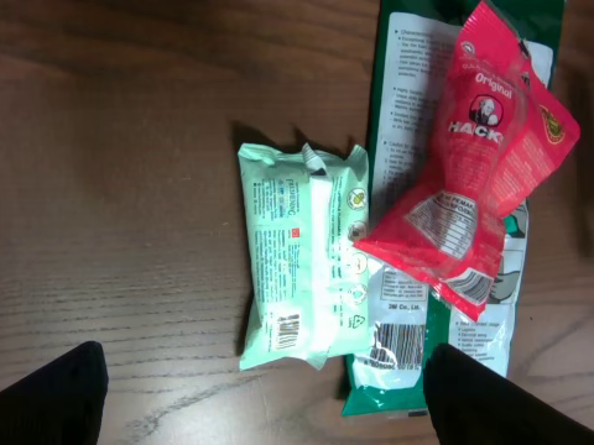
### Give me the depth of the spot at (360, 318).
A) 13cm
B) 25cm
C) 18cm
B

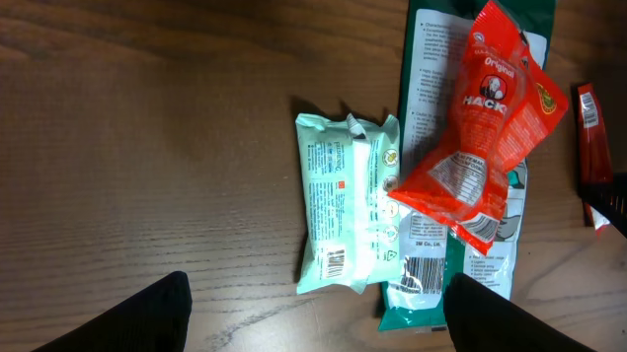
### Give me the depth of the spot at (11, 147).
A) 9cm
B) 19cm
B

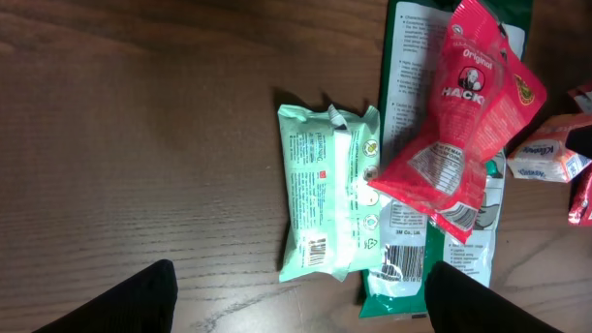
### Give me the depth of the spot at (290, 19).
A) 43cm
B) 7cm
C) 23cm
D) 12cm
C

